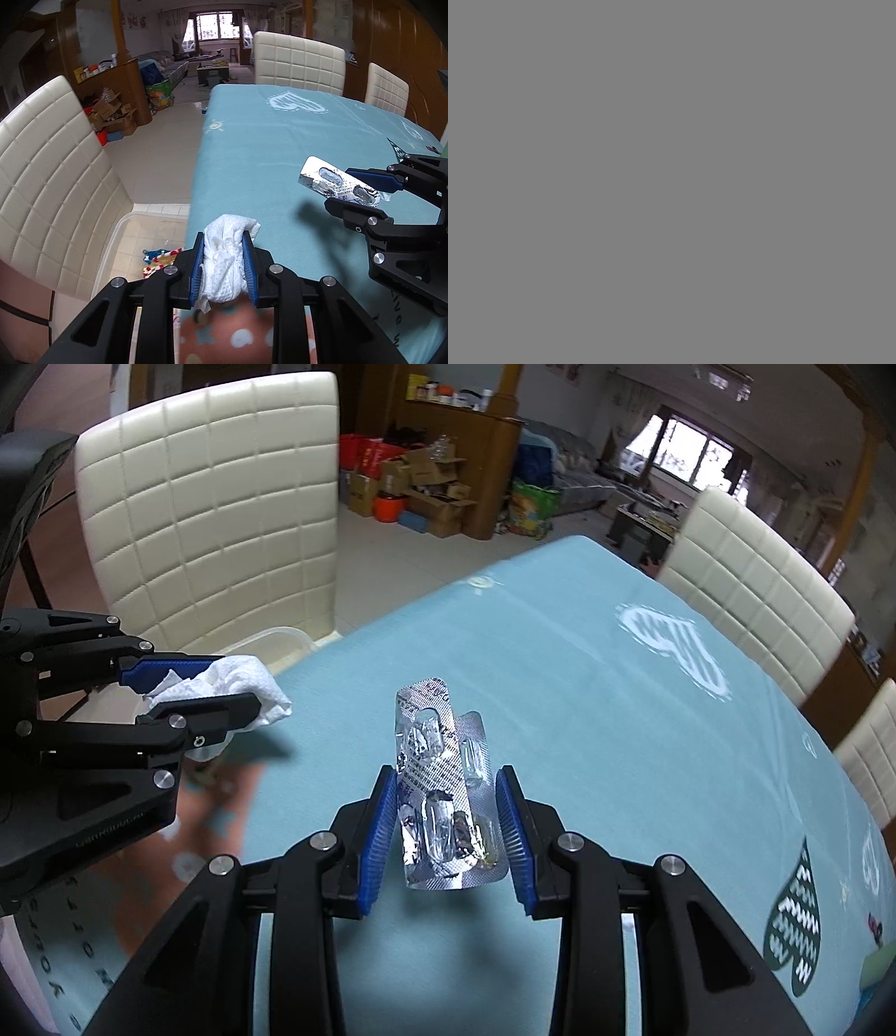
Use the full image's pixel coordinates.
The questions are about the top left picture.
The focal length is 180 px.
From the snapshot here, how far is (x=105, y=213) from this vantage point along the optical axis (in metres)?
0.421

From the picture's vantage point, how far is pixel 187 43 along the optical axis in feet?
14.029

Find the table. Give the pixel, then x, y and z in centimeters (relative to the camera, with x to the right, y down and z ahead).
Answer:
(280,146), at (8.7, -5.6, 26.1)

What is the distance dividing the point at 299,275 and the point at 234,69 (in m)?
4.991

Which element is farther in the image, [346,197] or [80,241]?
[80,241]

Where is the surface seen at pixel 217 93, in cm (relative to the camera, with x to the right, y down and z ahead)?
(-1.8, -24.7, 44.9)

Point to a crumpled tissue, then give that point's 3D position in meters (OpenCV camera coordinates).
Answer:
[224, 269], at (0.000, 0.049, 0.091)

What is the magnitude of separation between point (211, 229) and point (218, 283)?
3.7 centimetres

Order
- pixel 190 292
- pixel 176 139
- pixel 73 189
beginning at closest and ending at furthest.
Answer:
pixel 190 292 → pixel 73 189 → pixel 176 139

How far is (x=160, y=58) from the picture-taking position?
3.550 m

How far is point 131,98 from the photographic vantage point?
1.747 m

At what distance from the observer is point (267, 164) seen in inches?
9.16

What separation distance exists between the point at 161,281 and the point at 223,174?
0.168 m

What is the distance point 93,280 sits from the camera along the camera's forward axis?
32.1cm

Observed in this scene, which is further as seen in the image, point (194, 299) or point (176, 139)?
point (176, 139)

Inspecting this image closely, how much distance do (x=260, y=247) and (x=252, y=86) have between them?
0.493 meters

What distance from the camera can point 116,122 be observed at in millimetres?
1705

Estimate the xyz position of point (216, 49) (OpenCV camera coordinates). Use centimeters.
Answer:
(-21.6, -434.2, 454.9)

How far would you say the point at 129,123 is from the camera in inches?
70.91
